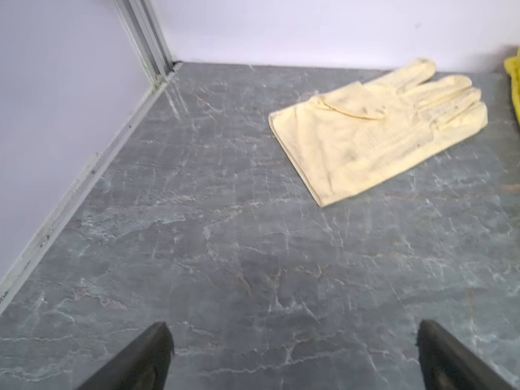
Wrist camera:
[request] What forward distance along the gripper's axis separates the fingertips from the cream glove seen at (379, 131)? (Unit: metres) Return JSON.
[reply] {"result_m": 0.212}
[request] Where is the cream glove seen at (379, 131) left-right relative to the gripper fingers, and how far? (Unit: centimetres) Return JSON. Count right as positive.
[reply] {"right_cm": 10.2}
